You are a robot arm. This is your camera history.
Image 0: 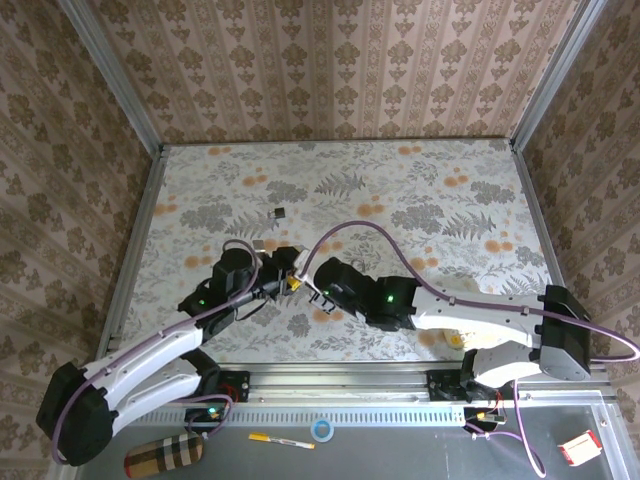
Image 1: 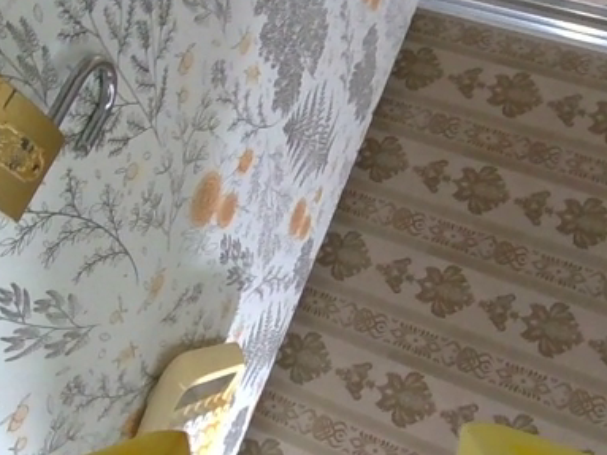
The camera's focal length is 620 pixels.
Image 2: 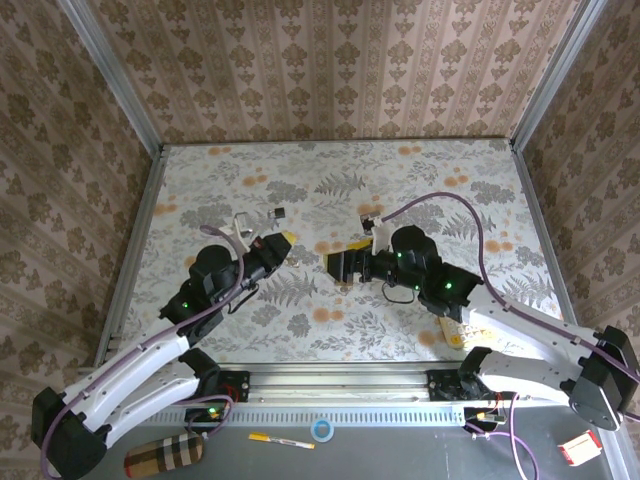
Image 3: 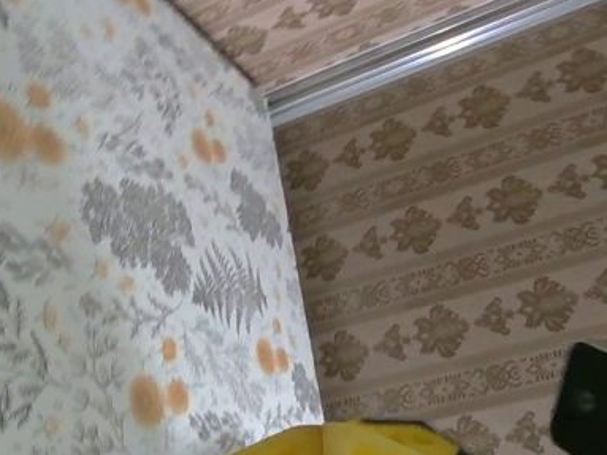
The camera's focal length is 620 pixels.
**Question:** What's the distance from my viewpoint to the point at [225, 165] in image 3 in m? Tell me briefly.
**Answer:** Roughly 0.73 metres from the viewpoint.

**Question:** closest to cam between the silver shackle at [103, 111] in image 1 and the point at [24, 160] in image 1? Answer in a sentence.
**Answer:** I'd say the point at [24, 160] in image 1.

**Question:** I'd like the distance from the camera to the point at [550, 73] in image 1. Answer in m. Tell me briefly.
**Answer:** Approximately 0.82 metres.

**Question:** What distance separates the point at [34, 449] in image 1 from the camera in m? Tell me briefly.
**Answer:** Around 0.33 metres.

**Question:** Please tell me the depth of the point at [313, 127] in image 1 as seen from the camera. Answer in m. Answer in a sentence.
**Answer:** It's 0.58 metres away.

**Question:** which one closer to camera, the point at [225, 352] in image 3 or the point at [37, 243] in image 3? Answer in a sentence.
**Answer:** The point at [37, 243] in image 3 is in front.

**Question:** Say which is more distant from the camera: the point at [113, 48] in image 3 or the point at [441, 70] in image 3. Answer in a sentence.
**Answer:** The point at [441, 70] in image 3 is more distant.

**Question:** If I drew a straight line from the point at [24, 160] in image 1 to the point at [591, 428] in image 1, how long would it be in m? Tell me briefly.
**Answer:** Estimated: 0.69 metres.

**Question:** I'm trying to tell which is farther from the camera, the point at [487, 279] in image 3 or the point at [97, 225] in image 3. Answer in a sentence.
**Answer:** The point at [487, 279] in image 3, it's more distant.

